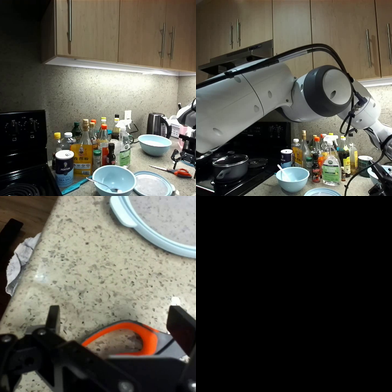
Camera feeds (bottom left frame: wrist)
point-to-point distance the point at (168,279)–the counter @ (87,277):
3 inches
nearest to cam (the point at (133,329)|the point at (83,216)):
the point at (133,329)
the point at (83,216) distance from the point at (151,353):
6 inches
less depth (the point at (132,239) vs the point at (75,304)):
the point at (75,304)
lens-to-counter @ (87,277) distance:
8 inches
